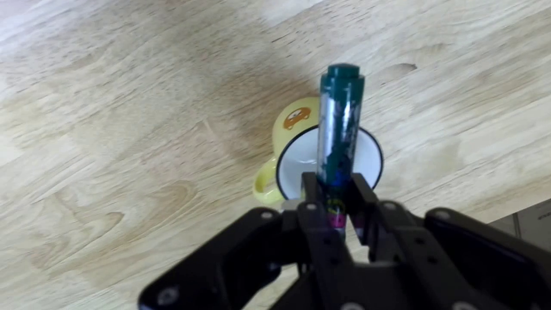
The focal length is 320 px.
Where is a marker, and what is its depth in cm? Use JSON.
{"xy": [341, 85], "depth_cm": 14.0}
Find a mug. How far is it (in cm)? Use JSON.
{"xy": [293, 160], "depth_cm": 27.4}
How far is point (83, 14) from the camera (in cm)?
27.4
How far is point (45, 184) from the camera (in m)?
0.350
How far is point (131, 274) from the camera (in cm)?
42.9
